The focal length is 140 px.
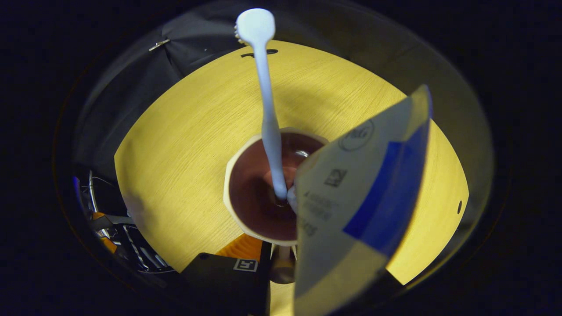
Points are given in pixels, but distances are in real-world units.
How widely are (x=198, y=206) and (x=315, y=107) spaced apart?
0.809 ft

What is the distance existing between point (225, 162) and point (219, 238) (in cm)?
11.9

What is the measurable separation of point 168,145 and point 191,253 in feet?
0.72

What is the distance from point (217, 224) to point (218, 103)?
0.23 meters

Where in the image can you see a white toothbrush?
[268, 109]

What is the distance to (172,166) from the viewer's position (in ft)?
0.62

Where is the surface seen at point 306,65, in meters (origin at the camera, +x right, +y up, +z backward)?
(0.064, 0.268, -0.259)

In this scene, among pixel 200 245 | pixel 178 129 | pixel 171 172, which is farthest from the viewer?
pixel 178 129

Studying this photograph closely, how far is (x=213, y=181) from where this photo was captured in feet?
0.58

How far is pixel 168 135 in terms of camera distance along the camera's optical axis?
8.33 inches

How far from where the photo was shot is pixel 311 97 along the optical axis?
21.9 cm

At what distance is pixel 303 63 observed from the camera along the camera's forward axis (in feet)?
0.86

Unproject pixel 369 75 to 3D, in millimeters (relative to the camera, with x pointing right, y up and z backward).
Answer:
(236, 262, -247)

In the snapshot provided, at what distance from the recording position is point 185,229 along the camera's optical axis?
15.3cm

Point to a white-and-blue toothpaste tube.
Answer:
[364, 193]

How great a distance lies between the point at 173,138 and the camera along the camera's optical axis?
0.682ft

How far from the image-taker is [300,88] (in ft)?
0.74

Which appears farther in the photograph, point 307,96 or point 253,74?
point 253,74

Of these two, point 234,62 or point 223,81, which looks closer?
point 223,81
